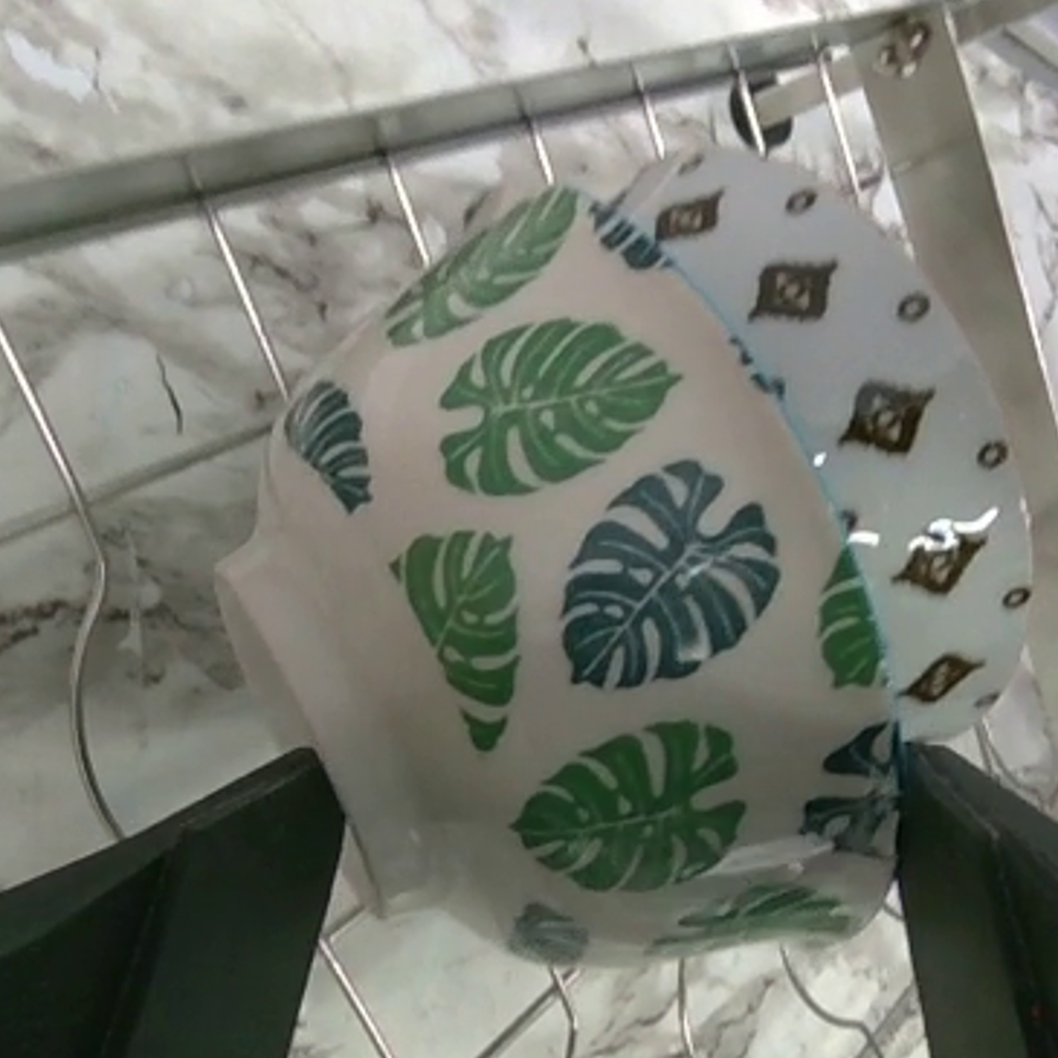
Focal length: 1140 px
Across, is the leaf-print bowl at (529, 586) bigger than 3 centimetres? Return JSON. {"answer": true}
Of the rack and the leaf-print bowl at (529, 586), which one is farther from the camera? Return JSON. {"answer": "rack"}
